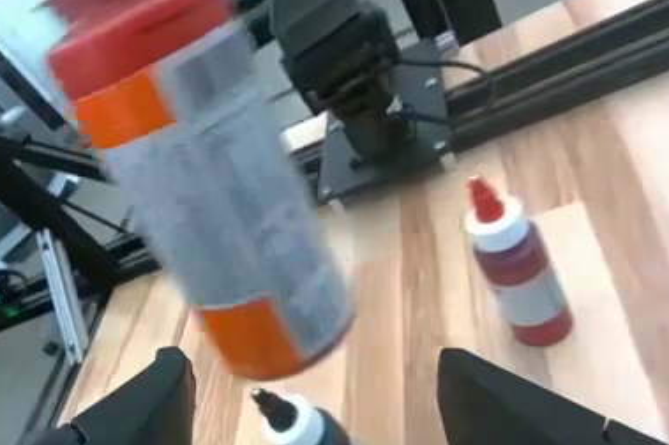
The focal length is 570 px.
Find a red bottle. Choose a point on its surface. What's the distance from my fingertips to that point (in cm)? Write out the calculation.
Where the fingertips would meet: at (318, 368), depth ≈ 10.9 cm
Red bottle: at (511, 251), depth ≈ 28.6 cm
Forward = object depth - fingertip depth = 28.6 - 10.9 = 17.7 cm
Right of the fingertips ≈ 11.5 cm
Down from the fingertips ≈ -2.8 cm
Distance = √(forward² + right² + down²) = √(17.7² + 11.5² + (-2.8)²) = 21.3 cm
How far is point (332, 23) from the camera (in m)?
0.44
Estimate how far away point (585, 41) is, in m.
0.46
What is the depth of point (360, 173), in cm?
51.3
